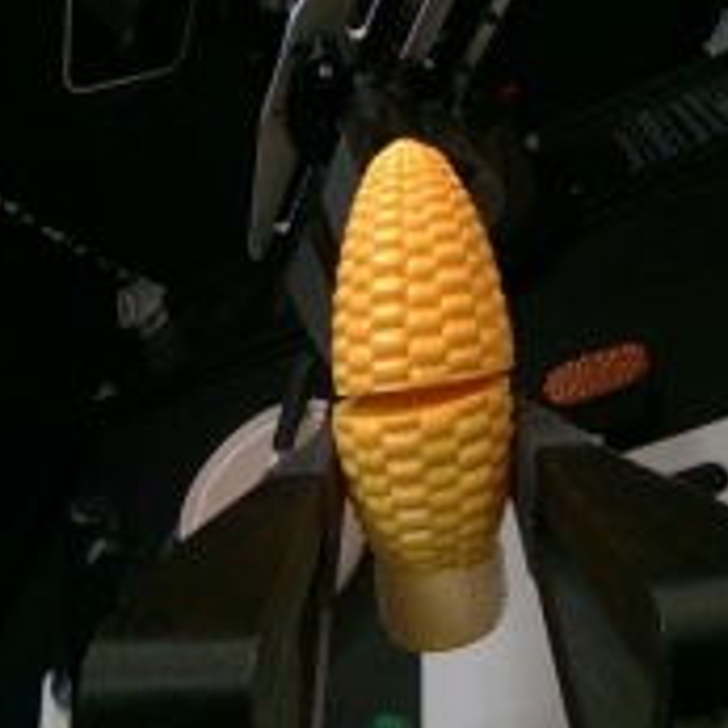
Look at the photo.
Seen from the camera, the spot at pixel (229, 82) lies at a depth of 82 cm.
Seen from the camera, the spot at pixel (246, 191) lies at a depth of 88 cm.
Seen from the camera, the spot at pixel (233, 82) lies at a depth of 82 cm.
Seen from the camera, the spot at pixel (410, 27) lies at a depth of 21 cm.
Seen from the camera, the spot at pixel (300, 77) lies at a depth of 21 cm.
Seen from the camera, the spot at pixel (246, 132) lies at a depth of 85 cm.
